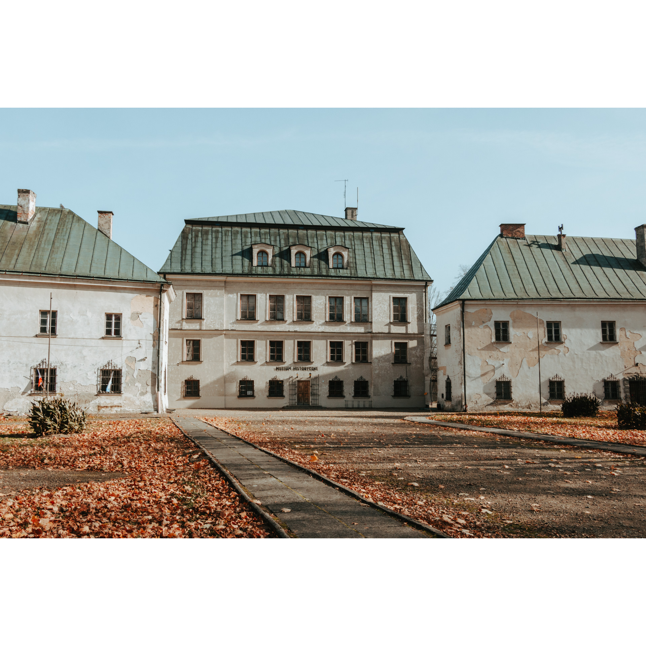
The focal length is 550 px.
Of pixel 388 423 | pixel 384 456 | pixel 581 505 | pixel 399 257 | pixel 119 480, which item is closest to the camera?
pixel 581 505

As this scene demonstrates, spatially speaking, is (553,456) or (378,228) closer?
(553,456)

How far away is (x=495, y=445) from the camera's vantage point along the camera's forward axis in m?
13.9

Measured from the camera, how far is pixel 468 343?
28984mm

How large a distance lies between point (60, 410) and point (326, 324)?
65.3 feet

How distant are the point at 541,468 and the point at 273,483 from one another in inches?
203

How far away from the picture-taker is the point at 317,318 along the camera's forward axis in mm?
33969

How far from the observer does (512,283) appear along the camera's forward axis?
30359 millimetres

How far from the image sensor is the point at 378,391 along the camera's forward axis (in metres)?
33.4

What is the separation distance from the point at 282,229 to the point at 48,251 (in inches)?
556

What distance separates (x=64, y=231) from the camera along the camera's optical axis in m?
27.3

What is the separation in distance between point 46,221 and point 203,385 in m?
11.9

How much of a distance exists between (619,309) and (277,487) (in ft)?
91.7

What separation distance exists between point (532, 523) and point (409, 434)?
37.0 feet

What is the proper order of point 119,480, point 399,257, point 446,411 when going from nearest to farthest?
point 119,480, point 446,411, point 399,257

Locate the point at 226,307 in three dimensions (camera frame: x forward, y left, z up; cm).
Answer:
(3325, 576, 92)

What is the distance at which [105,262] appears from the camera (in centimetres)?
2633

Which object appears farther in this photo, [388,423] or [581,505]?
[388,423]

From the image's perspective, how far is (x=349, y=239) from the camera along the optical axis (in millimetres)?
35969

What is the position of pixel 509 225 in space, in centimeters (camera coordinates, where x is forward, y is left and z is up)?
(3366, -1133, 591)

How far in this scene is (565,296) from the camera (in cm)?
2969

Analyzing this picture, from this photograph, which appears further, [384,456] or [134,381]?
[134,381]

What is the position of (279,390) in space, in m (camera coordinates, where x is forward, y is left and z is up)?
(32.97, 2.59, -4.01)
